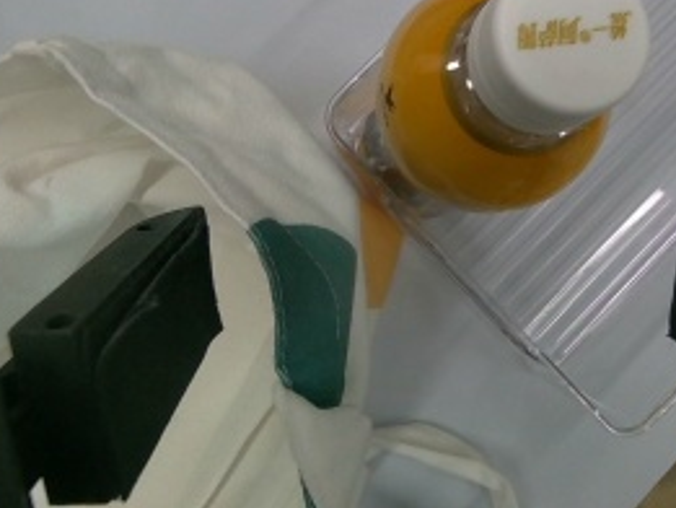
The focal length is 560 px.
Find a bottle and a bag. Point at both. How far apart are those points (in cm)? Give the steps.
Bottle: pixel (516, 50), depth ≈ 9.5 cm
Bag: pixel (3, 167), depth ≈ 17.3 cm
Gap in the image plane ≈ 14.1 cm
Depth gap = 17.3 - 9.5 = 7.8 cm
Straight-line distance = sqrt(gap in the image plane^2 + depth gap^2) = sqrt(14.1^2 + 7.8^2) = 16.1 cm
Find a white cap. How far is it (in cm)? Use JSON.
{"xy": [558, 34], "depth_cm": 9.6}
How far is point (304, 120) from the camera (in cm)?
26.1
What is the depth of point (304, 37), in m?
0.26
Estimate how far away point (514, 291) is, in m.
0.27
